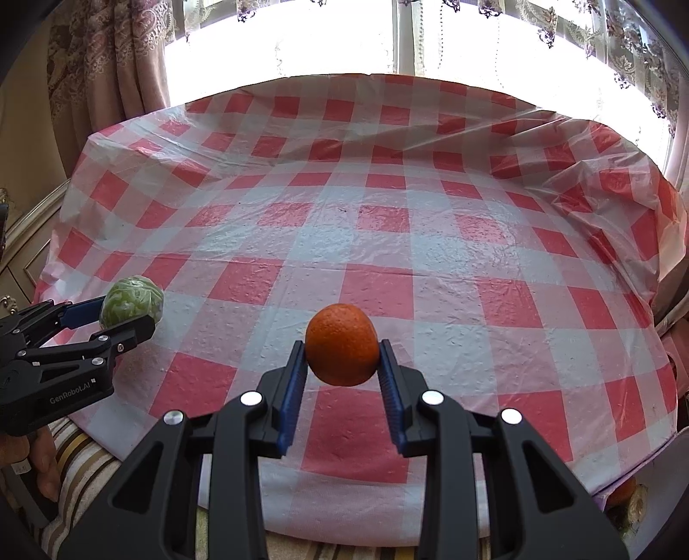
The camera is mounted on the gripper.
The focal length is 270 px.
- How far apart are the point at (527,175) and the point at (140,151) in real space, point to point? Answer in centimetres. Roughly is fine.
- Roughly 68 centimetres.
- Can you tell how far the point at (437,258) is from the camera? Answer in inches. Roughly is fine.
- Roughly 9 inches.
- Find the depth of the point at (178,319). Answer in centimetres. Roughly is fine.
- Roughly 19 centimetres.
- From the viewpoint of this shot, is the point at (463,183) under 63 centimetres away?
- Yep.
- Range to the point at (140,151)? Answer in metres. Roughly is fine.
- Roughly 0.31 metres.
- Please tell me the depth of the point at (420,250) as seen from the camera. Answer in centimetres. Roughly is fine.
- Roughly 24 centimetres.
